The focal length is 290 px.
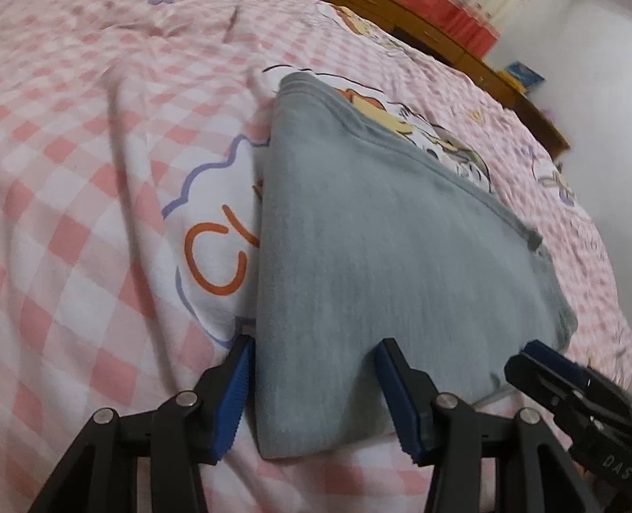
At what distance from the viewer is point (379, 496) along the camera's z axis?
0.297 feet

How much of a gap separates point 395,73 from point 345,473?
553 mm

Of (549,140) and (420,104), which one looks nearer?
(420,104)

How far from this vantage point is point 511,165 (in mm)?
500

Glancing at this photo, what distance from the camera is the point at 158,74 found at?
18.2cm

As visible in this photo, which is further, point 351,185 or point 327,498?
point 351,185

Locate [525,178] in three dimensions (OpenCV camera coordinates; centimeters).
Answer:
(48.6, -18.7, 53.4)

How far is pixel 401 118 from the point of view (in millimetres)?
353

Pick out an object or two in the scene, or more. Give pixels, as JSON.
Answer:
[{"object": "pink checked bed sheet", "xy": [41, 180]}]

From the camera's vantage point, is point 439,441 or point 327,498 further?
point 327,498

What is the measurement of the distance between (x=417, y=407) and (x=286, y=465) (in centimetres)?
5.3

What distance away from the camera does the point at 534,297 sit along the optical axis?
199 millimetres

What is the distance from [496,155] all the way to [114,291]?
23.40 inches

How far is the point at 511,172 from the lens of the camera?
1.448ft

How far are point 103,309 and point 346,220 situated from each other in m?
0.106

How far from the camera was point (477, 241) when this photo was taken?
17.7 centimetres

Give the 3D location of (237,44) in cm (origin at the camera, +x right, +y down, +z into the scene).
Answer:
(-9.2, -25.1, 26.8)

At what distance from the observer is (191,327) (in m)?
0.088
